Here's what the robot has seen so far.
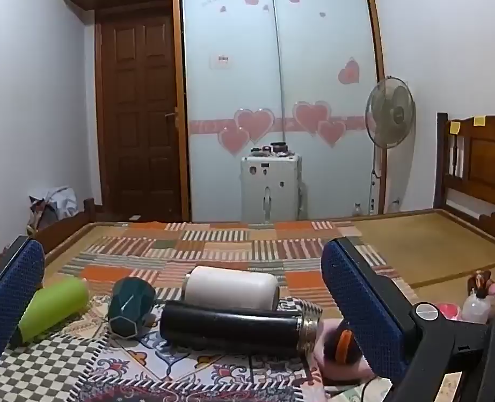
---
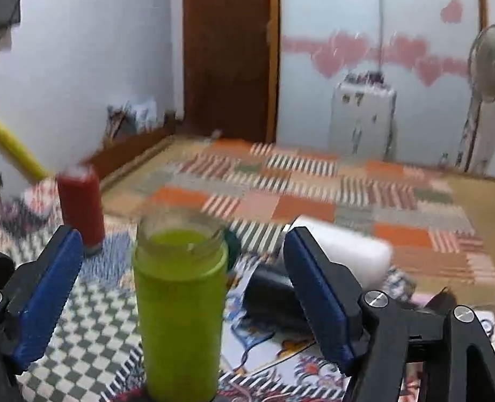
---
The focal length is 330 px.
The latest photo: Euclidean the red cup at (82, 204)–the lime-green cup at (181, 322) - 0.27 m
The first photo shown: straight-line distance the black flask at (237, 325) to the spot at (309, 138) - 2.06 m
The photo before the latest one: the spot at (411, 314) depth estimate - 0.08 m
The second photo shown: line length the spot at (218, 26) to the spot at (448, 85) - 1.93 m
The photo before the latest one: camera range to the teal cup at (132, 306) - 0.44 m
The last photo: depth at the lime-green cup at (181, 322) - 0.20 m
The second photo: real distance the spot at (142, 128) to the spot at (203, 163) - 0.88 m
